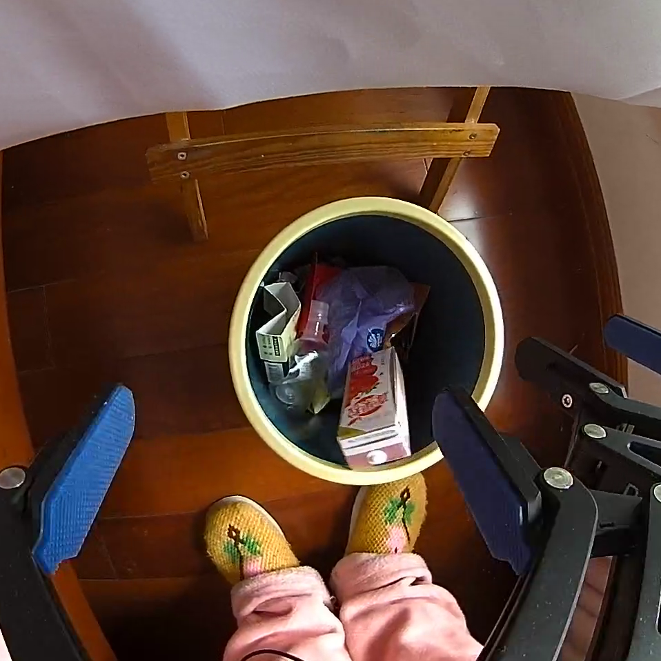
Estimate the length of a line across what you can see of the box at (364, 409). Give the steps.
Actual span ≈ 6.6 cm
Opposite edges: (340, 412), (406, 405)
Apparent span = √((406 − 340)² + (412 − 405)²) = 66 px
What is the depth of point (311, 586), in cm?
47.9
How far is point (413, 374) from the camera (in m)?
0.503
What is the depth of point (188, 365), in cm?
58.8
